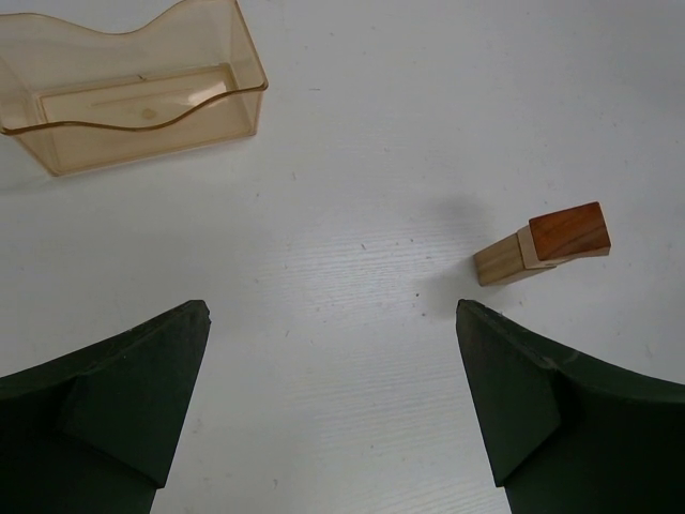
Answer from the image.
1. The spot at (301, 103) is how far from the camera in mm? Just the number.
363
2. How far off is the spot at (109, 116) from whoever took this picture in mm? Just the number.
317
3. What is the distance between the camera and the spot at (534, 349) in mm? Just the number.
95
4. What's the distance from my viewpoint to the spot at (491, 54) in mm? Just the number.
436
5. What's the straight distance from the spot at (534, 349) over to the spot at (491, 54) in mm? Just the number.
430
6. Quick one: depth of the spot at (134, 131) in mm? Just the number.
276
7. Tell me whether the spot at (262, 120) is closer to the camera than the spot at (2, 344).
No.
